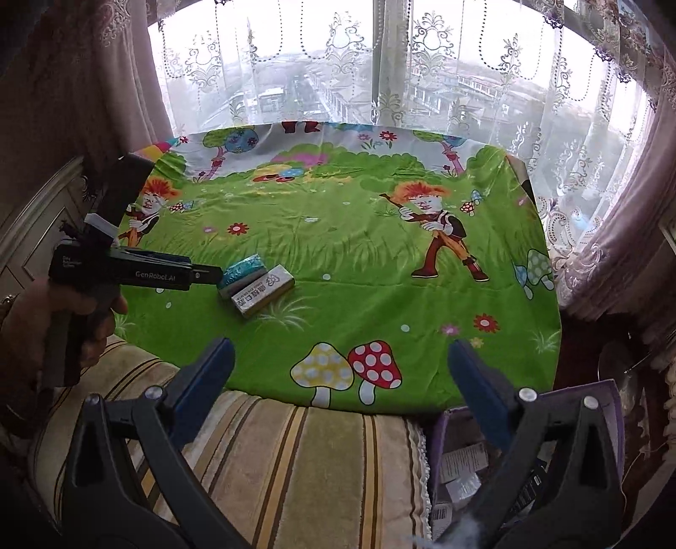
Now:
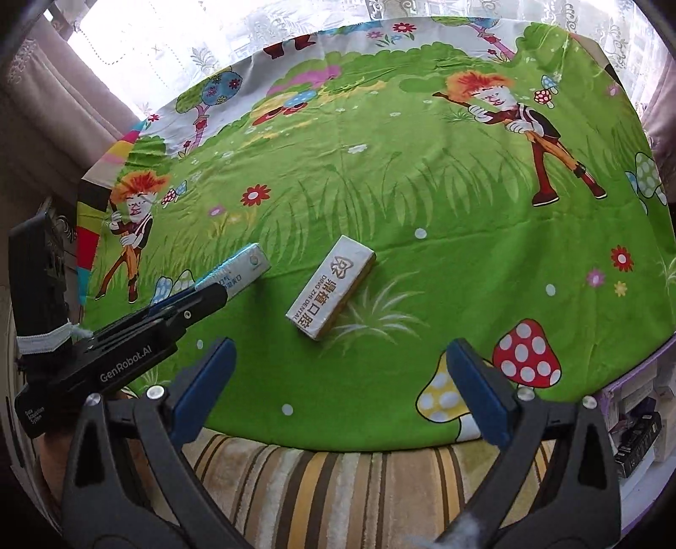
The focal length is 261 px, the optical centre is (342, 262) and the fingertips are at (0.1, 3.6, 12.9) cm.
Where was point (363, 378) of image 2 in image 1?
[263, 346]
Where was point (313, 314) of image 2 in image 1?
[247, 300]
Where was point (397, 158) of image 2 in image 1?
[332, 231]
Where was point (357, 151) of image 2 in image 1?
[310, 221]
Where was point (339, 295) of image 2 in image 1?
[265, 294]
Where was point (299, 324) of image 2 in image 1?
[237, 303]
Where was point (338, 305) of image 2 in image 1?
[262, 299]
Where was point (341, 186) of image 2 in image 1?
[291, 239]
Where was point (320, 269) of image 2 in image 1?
[260, 279]
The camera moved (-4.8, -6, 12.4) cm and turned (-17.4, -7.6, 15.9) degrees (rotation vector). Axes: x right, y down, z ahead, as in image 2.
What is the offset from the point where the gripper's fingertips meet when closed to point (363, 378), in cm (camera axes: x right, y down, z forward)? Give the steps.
Same point in image 1: (263, 346)
Lens distortion: small
Without the rotation = (263, 346) rotated by (17.4, 7.6, -15.9) degrees = (316, 276)
Parallax in y = 276 - 378 = -102 px
Pixels from centre = 276 - 262 = 14 px
Depth = (focal length * move down - pixels from centre * move ahead) / parallax = (261 * (-6) - 14 * 12.4) / (-102) = (-1566 - 173.6) / (-102) = -1739.6 / (-102) = 17.1 cm
Right of the camera ≈ 1.5 cm
Down from the camera ≈ 8.2 cm
Offset = (right, down, depth) - fingertips = (1.5, 8.2, 17.1) - (0.1, 3.6, 12.9) = (1.4, 4.6, 4.2) cm
If I closed now, would that point be between the fingertips? no
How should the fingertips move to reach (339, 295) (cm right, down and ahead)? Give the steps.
Same point in image 1: (265, 294)
Lens distortion: small
Without the rotation = (265, 294) rotated by (17.4, 7.6, -15.9) degrees = (302, 230)
Parallax in y = 230 - 295 = -65 px
Pixels from centre = 230 - 262 = -32 px
Depth = (focal length * move down - pixels from centre * move ahead) / parallax = (261 * (-6) - (-32) * 12.4) / (-65) = (-1566 - (-396.8)) / (-65) = -1169.2 / (-65) = 18.0 cm
Right of the camera = (x - centre x) * depth / focal length = (339 - 342) * 18.0 / 261 = -0.2 cm
Down from the camera = (y - centre y) * depth / focal length = (295 - 262) * 18.0 / 261 = 2.3 cm
Offset = (right, down, depth) - fingertips = (-0.2, 2.3, 18.0) - (0.1, 3.6, 12.9) = (-0.3, -1.3, 5.1) cm
If I closed now, would that point be between the fingertips? no
